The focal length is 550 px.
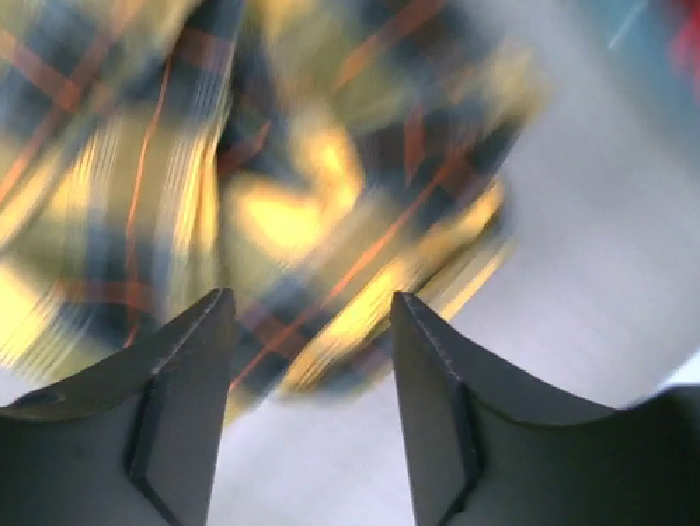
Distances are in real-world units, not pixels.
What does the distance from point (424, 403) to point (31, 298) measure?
0.240m

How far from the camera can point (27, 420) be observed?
0.044 metres

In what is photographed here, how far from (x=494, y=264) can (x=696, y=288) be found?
0.131 metres

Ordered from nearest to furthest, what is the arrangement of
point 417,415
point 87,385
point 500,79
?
point 87,385, point 417,415, point 500,79

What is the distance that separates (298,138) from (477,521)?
0.695 ft

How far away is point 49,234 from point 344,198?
0.147m

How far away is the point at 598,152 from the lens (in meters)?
0.297

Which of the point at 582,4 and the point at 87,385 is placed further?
the point at 582,4

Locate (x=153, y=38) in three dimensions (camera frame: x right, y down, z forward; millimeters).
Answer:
(-85, -98, 229)

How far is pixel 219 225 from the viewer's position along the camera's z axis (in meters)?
0.274

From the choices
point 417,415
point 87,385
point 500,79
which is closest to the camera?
point 87,385

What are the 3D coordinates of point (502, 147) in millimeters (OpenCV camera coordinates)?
(73, -55, 265)

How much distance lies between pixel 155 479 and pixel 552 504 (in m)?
0.053

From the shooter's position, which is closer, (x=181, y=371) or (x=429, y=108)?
(x=181, y=371)

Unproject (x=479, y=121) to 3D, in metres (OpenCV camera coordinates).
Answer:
(0.061, -0.068, 0.261)

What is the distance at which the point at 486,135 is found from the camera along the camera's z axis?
0.263 metres

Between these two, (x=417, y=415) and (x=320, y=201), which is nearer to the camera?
(x=417, y=415)

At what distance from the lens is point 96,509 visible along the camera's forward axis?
62mm

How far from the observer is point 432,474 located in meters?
0.095

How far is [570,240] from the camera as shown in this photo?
313 millimetres

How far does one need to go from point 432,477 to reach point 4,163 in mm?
232

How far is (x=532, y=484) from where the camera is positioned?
0.056 m

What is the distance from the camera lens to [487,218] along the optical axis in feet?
0.922
